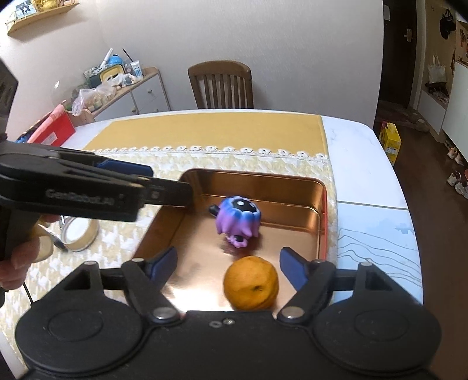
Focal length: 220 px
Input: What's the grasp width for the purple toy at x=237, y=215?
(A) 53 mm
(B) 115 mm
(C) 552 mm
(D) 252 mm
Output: A
